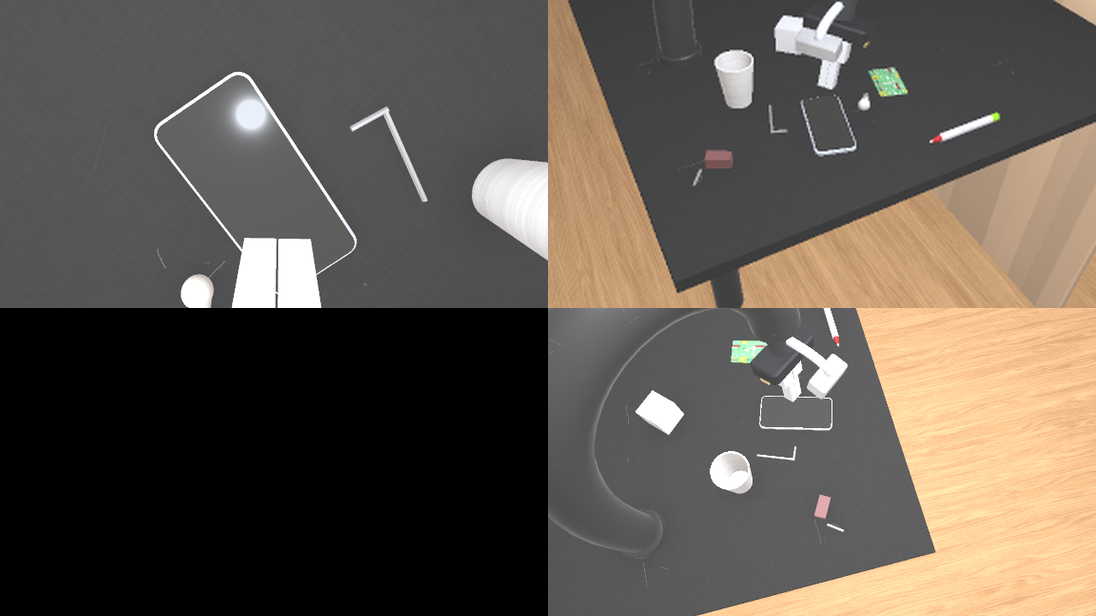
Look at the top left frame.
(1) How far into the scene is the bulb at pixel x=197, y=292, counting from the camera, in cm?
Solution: 18.8 cm
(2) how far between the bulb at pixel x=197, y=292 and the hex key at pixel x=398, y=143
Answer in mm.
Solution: 166 mm
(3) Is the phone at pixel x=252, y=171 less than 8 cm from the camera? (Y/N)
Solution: N
